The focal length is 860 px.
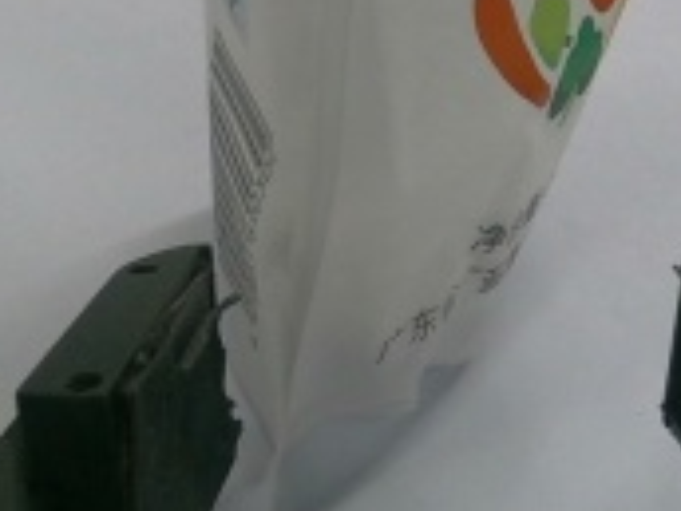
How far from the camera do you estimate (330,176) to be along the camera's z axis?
3.50 inches

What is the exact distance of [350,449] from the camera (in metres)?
0.122

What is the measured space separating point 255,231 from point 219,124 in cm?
1.3

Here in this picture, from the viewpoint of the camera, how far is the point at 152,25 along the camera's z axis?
0.590ft

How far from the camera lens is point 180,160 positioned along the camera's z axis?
0.155 m

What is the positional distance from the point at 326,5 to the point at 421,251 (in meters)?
0.032

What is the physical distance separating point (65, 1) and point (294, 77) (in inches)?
4.32

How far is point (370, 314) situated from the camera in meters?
0.102

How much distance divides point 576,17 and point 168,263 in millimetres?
58

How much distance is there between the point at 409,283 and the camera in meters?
0.103

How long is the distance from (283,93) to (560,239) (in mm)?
91

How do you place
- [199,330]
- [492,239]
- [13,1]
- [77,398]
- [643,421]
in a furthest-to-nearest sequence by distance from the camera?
[13,1] → [643,421] → [492,239] → [199,330] → [77,398]

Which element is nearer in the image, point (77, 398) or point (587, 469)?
point (77, 398)

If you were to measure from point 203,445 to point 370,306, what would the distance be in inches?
0.99

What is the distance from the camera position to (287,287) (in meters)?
0.095

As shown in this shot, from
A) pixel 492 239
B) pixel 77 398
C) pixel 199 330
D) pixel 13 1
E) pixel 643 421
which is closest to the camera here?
pixel 77 398

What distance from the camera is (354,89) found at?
8.4 cm

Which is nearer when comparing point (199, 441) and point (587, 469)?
point (199, 441)

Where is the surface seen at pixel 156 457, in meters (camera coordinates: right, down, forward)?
(-0.017, 0.018, 0.077)

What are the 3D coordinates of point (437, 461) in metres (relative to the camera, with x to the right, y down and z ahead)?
(0.014, 0.030, 0.124)

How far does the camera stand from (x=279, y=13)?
0.279ft

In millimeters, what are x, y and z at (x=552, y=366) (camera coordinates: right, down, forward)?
(36, 19, 142)

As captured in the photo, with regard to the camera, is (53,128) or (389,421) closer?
(389,421)
